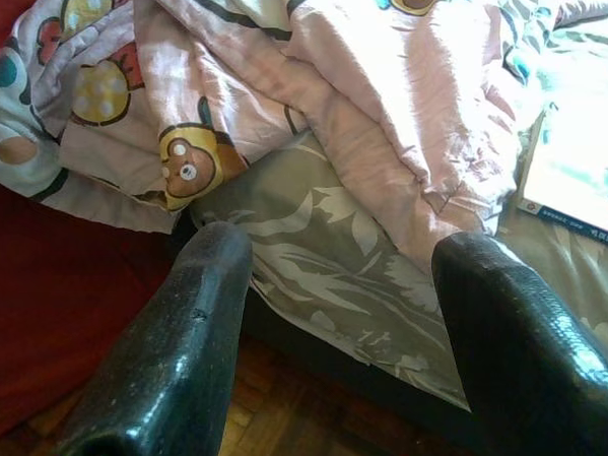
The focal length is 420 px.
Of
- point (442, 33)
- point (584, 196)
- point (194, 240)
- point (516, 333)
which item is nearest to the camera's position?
point (516, 333)

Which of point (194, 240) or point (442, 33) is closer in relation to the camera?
point (194, 240)

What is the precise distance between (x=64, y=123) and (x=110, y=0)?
0.141 m

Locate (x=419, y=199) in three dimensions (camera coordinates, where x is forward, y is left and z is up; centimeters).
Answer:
(34.6, -9.7, 2.4)

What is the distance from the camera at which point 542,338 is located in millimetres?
60

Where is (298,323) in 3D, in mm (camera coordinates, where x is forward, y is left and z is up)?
(527, 7, -122)

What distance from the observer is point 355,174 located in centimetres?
37.2

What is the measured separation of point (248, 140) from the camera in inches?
14.82

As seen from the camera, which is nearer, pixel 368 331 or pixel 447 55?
pixel 447 55

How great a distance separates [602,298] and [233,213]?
0.349m

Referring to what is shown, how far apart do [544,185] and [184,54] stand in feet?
1.159

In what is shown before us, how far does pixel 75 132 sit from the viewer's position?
399mm

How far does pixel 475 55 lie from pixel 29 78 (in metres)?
0.448

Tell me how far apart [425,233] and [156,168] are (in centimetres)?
26.0

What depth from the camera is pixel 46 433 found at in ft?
2.070

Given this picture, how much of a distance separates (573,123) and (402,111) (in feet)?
0.683

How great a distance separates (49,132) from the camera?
42.6 cm

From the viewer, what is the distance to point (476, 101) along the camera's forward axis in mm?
383

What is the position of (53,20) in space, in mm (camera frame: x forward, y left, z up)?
(410, 249, 206)

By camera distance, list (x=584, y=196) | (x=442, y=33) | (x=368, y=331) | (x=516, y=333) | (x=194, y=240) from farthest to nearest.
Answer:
(x=368, y=331) → (x=442, y=33) → (x=584, y=196) → (x=194, y=240) → (x=516, y=333)

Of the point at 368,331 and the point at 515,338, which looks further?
the point at 368,331

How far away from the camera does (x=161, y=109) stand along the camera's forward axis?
36.7 cm

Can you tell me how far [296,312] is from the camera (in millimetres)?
503
